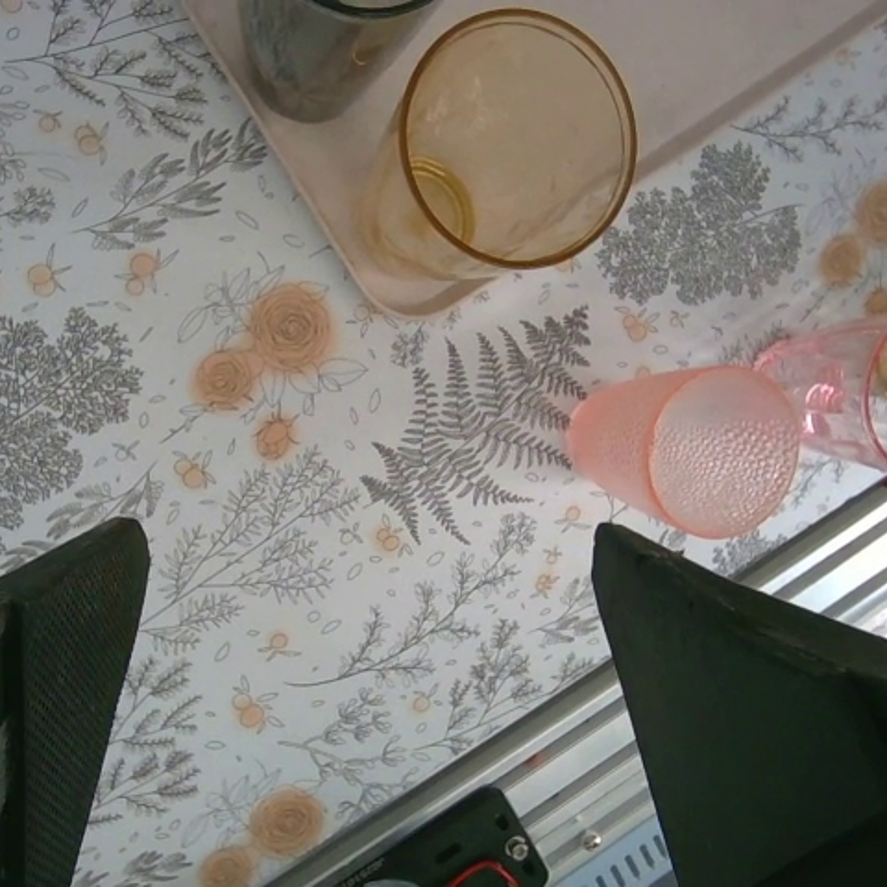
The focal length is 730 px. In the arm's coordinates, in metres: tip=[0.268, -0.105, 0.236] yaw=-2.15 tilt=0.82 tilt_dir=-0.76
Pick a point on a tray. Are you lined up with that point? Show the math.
Tray: at (697, 60)
Where the gripper would land, going straight down: (286, 453)
Gap right in the image ~ 0.228 m
Gap up in the image ~ 0.214 m
Image right, in the arm's axes = (cos(yaw), sin(yaw)) = (cos(-2.15), sin(-2.15)) = (-0.547, -0.837)
Image up, in the arm's axes = (-sin(yaw), cos(yaw)) = (0.837, -0.547)
Move = gap right * image right + gap up * image up = 0.228 * (-0.547, -0.837) + 0.214 * (0.837, -0.547) = (0.054, -0.308) m
New position = tip + move = (0.268, -0.105) + (0.054, -0.308) = (0.322, -0.413) m
Distance to move = sqrt(0.054**2 + (-0.308)**2) = 0.313 m
Lined up (within 0.02 m)? 0.313 >= 0.02, so no
